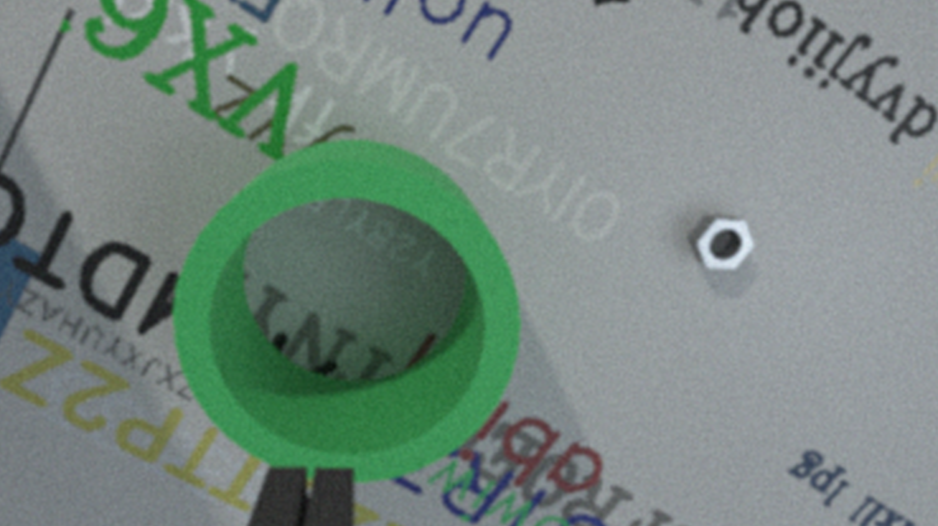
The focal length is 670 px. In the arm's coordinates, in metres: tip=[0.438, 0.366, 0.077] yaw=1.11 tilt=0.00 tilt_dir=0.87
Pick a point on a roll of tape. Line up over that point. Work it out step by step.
Roll of tape: at (326, 407)
Spot straight below the gripper: (352, 260)
Error right in the picture ≈ -0.007 m
Error up in the picture ≈ -0.045 m
Picture right, in the arm's axes = (cos(yaw), sin(yaw)) = (cos(1.11), sin(1.11)) = (0.445, 0.896)
Picture up, in the arm's axes = (-sin(yaw), cos(yaw)) = (-0.896, 0.445)
Move = error right × picture right + error up × picture up = -0.007 × (0.445, 0.896) + (-0.045) × (-0.896, 0.445) = (0.037, -0.026) m
Target = tip + move = (0.438, 0.366) + (0.037, -0.026) = (0.475, 0.340) m
Distance to move = √(0.037² + (-0.026)²) = 0.045 m
Lined up before moving (within 0.02 m)? 0.045 ≥ 0.02, so no
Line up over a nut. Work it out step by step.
Nut: at (733, 247)
Spot straight below the gripper: (352, 260)
Error right in the picture ≈ 0.127 m
Error up in the picture ≈ 0.009 m
Picture right, in the arm's axes = (cos(yaw), sin(yaw)) = (cos(1.11), sin(1.11)) = (0.445, 0.896)
Picture up, in the arm's axes = (-sin(yaw), cos(yaw)) = (-0.896, 0.445)
Move = error right × picture right + error up × picture up = 0.127 × (0.445, 0.896) + 0.009 × (-0.896, 0.445) = (0.048, 0.118) m
Target = tip + move = (0.438, 0.366) + (0.048, 0.118) = (0.486, 0.484) m
Distance to move = √(0.048² + 0.118²) = 0.127 m
Lined up before moving (within 0.02 m)? 0.127 ≥ 0.02, so no
